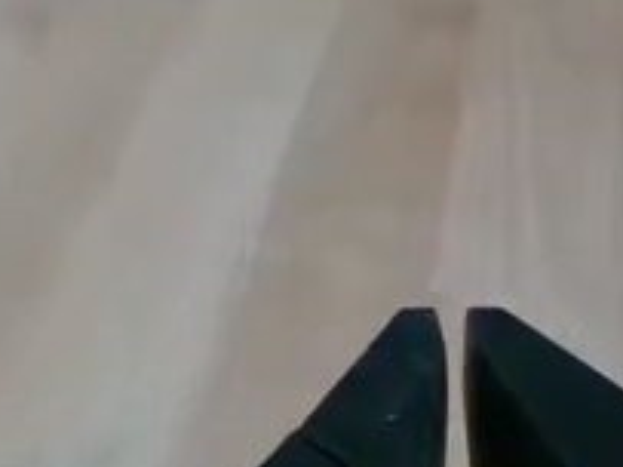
(1) Length of the straight line joining the point at 394,361 and the point at 609,90?
[A] 22 cm
[B] 11 cm
[C] 44 cm
Solution: A
(2) Estimate depth: the point at 47,443.
[A] 21 cm
[B] 11 cm
Solution: A
(3) Let me know the depth of the point at 609,388.
[A] 8 cm
[B] 3 cm
[C] 5 cm
Solution: A
